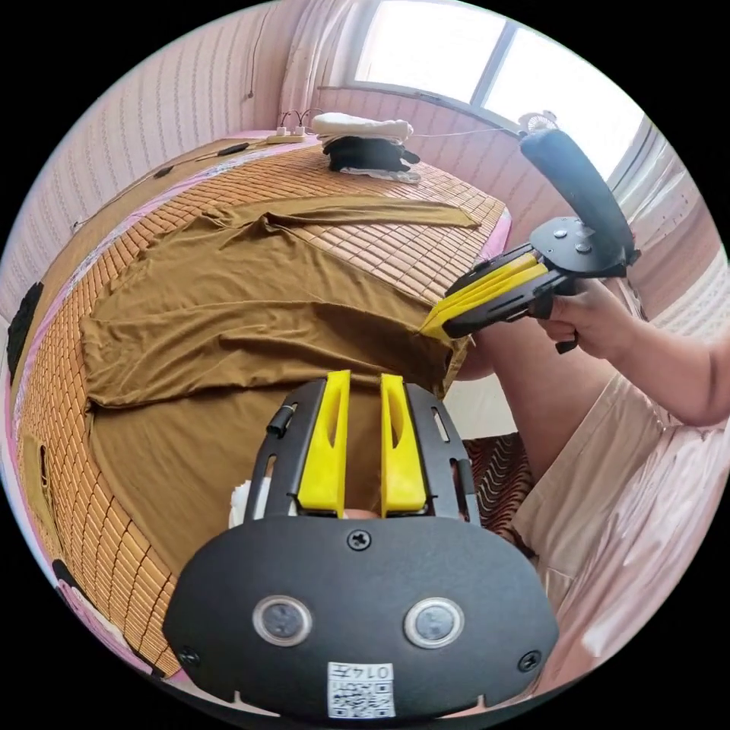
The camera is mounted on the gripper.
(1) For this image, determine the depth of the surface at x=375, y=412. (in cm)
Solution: Roughly 22.6 cm.
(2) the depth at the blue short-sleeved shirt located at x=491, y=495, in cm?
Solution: The camera can't see the blue short-sleeved shirt from here.
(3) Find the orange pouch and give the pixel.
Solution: I can't answer that: there isn't an orange pouch in the photo.
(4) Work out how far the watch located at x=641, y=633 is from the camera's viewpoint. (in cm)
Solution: I can't answer that: there isn't a watch in the photo.
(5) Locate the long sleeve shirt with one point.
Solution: x=228, y=304
